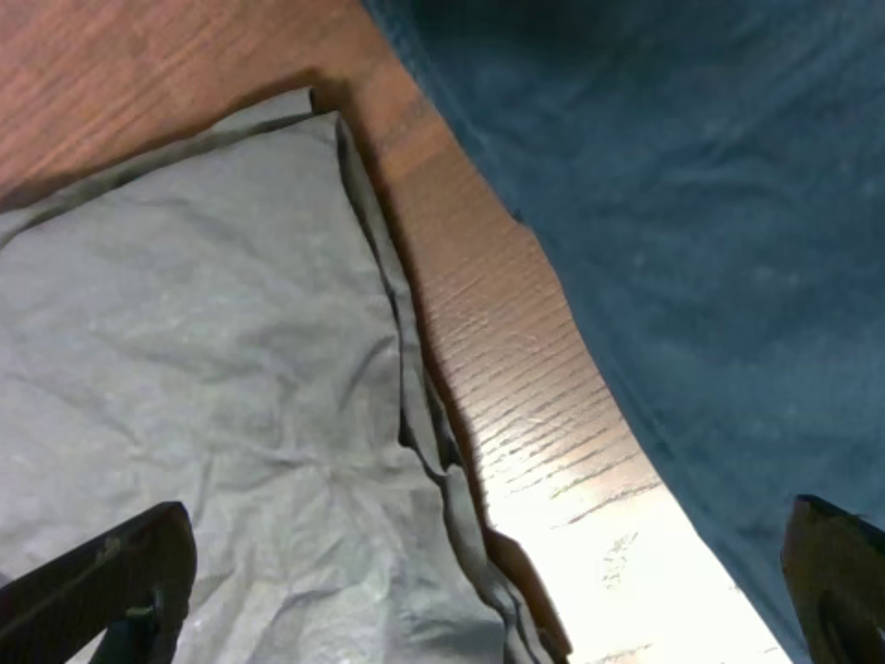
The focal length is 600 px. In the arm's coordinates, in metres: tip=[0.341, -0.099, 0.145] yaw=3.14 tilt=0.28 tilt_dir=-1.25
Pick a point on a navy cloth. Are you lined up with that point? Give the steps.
Navy cloth: at (780, 166)
Spot straight below the gripper: (520, 353)
Error right in the picture: about 0.096 m
Error up in the picture: about 0.074 m
Picture right, in the arm's axes = (cos(yaw), sin(yaw)) = (cos(3.14), sin(3.14)) = (-1.000, 0.002)
Picture up, in the arm's axes = (-sin(yaw), cos(yaw)) = (-0.002, -1.000)
Move = error right * picture right + error up * picture up = 0.096 * (-1.000, 0.002) + 0.074 * (-0.002, -1.000) = (-0.096, -0.074) m
Goal = tip + move = (0.341, -0.099) + (-0.096, -0.074) = (0.245, -0.173) m
Distance to move = sqrt((-0.096)^2 + (-0.074)^2) = 0.121 m
Lined up (within 0.02 m)? 0.121 >= 0.02, so no
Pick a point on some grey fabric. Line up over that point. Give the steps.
Grey fabric: at (159, 351)
Spot straight below the gripper: (520, 353)
Error right in the picture: about -0.160 m
Error up in the picture: about -0.002 m
Picture right, in the arm's axes = (cos(yaw), sin(yaw)) = (cos(3.14), sin(3.14)) = (-1.000, 0.002)
Picture up, in the arm's axes = (-sin(yaw), cos(yaw)) = (-0.002, -1.000)
Move = error right * picture right + error up * picture up = -0.160 * (-1.000, 0.002) + (-0.002) * (-0.002, -1.000) = (0.160, 0.002) m
Goal = tip + move = (0.341, -0.099) + (0.160, 0.002) = (0.501, -0.097) m
Distance to move = sqrt(0.160^2 + 0.002^2) = 0.160 m
Lined up already (within 0.02 m)? 0.160 >= 0.02, so no
